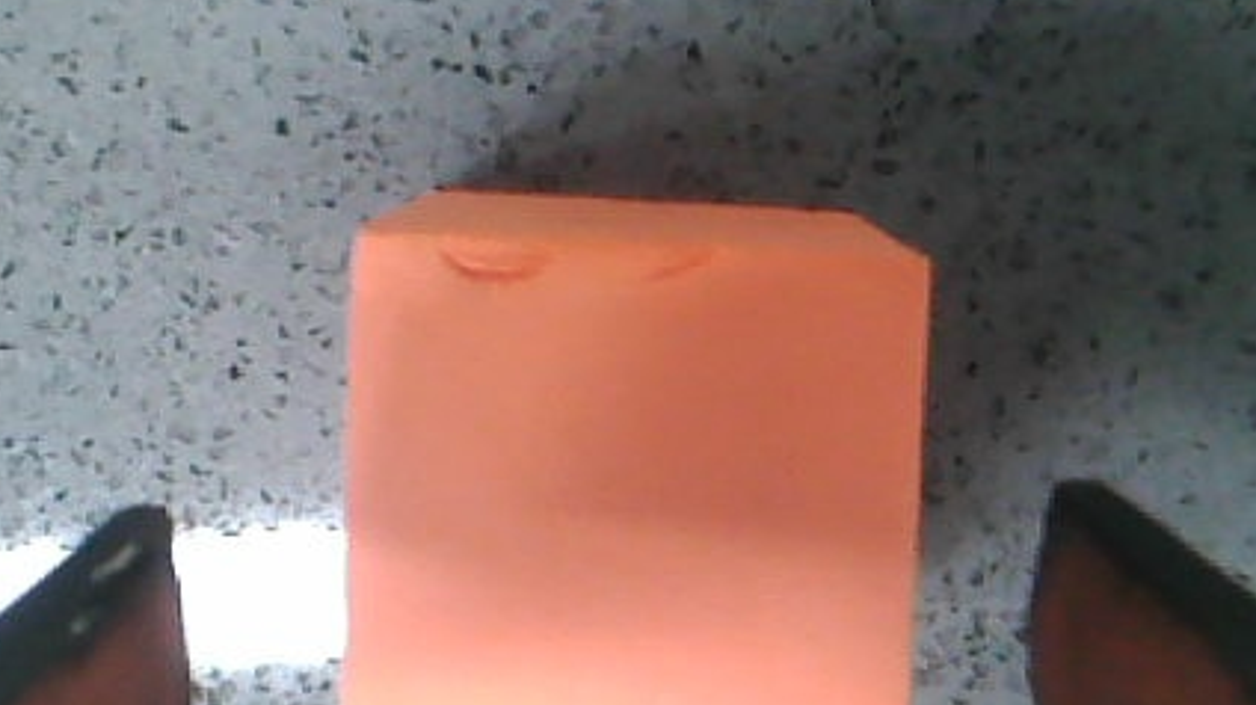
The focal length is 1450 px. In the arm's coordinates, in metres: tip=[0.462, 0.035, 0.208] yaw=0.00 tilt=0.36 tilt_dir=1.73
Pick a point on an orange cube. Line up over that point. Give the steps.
Orange cube: at (632, 428)
Spot straight below the gripper: (661, 512)
Error right in the picture ≈ -0.003 m
Error up in the picture ≈ 0.009 m
Picture right, in the arm's axes = (cos(yaw), sin(yaw)) = (cos(0.00), sin(0.00)) = (1.000, 0.000)
Picture up, in the arm's axes = (-sin(yaw), cos(yaw)) = (0.000, 1.000)
Move = error right × picture right + error up × picture up = -0.003 × (1.000, 0.000) + 0.009 × (0.000, 1.000) = (-0.003, 0.009) m
New position = tip + move = (0.462, 0.035) + (-0.003, 0.009) = (0.459, 0.044) m
Distance to move = √((-0.003)² + 0.009²) = 0.009 m
Lined up already (within 0.02 m)? 0.009 < 0.02, so yes
